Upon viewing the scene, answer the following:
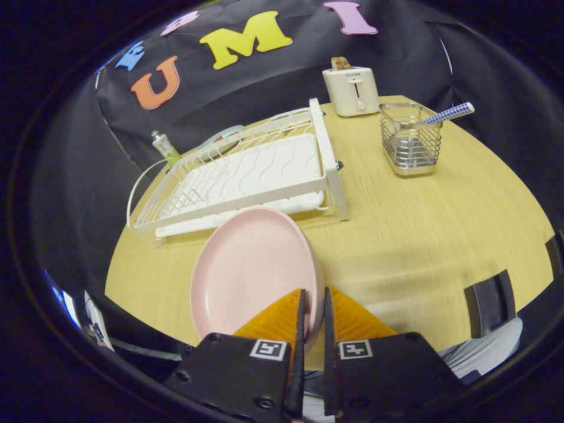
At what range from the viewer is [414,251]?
155 mm

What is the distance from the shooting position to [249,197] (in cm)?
20.6

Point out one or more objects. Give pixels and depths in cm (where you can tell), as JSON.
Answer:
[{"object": "pink plate", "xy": [247, 270]}, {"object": "tube", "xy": [165, 148], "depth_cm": 57.0}]

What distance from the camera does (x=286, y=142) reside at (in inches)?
15.88

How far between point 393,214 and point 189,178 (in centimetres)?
49.2

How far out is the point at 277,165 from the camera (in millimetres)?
349

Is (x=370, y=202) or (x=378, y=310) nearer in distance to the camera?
(x=378, y=310)

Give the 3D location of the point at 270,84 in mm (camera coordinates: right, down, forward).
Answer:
(-80, -597, 611)

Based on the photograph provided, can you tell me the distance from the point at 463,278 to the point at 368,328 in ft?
0.447

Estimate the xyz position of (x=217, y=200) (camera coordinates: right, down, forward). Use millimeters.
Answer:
(-120, -24, 338)

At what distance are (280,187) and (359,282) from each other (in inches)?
5.26

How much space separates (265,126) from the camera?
1.143 ft

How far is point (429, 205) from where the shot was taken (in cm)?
18.2

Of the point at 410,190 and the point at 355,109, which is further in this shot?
the point at 355,109

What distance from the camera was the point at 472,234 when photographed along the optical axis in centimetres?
13.0

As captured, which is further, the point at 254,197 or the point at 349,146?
the point at 349,146

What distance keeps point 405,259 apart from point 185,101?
1013 mm

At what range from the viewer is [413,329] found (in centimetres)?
10.1
